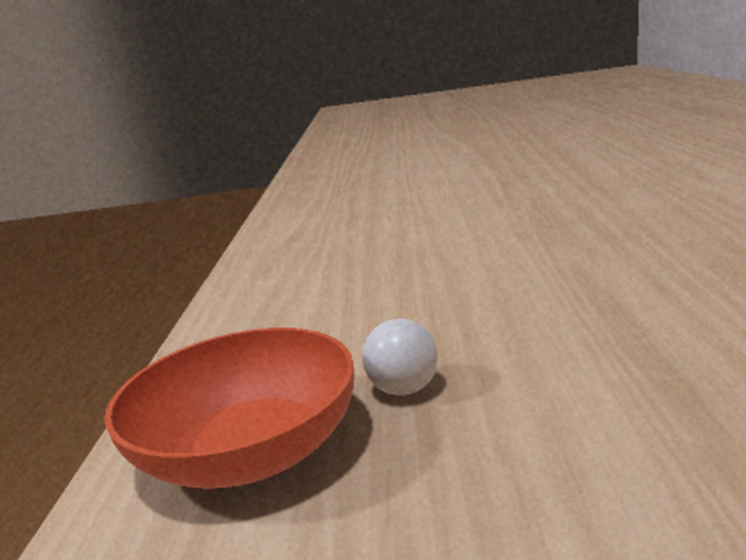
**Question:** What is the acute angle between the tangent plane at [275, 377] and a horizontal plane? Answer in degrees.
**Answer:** 45 deg

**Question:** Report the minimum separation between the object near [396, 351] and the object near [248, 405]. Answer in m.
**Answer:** 0.011 metres

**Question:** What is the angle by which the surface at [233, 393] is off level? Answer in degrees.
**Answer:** 38 deg

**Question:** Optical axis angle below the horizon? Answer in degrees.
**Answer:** 21 deg

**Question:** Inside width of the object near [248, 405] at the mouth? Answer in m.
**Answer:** 0.109 metres

